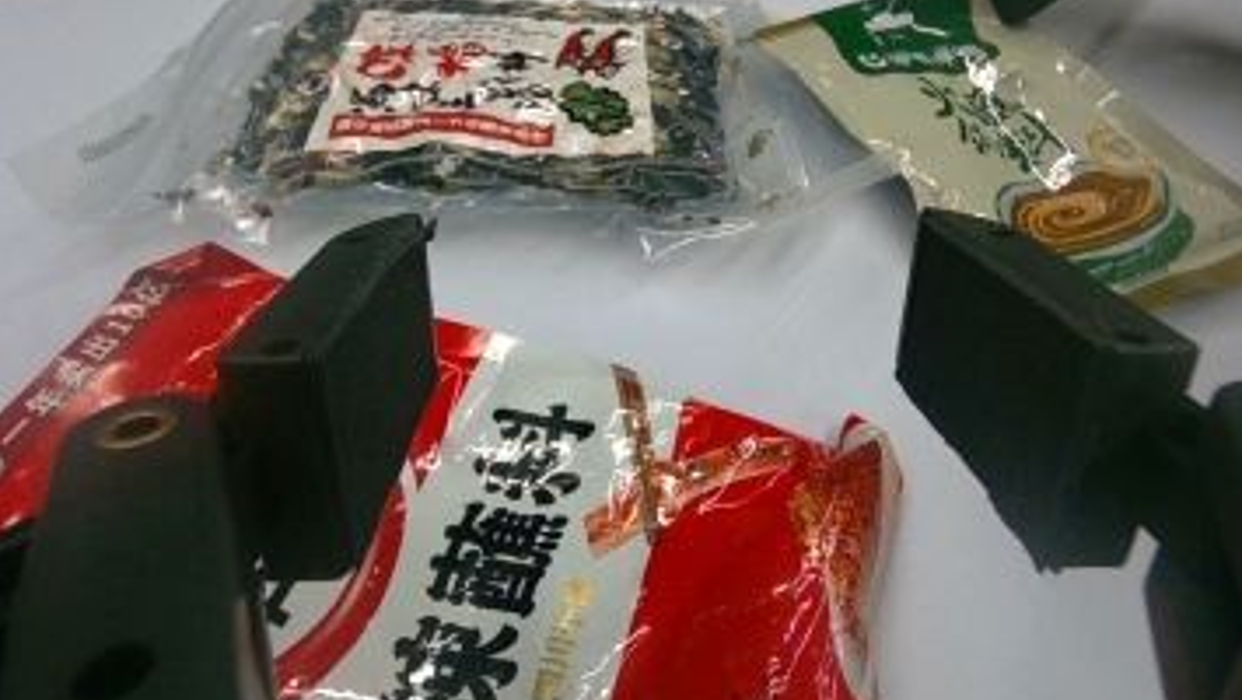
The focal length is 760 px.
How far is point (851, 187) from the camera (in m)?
0.259
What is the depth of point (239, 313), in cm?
21.1
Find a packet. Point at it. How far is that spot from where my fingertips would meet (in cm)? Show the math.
Where the fingertips would meet: at (656, 265), depth ≈ 10.8 cm
Packet: at (1016, 141), depth ≈ 28.7 cm
Forward = object depth - fingertip depth = 28.7 - 10.8 = 17.9 cm
Right of the fingertips ≈ 14.5 cm
Down from the fingertips ≈ -5.5 cm
Straight-line distance = √(forward² + right² + down²) = √(17.9² + 14.5² + (-5.5)²) = 23.7 cm
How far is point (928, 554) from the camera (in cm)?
18.4
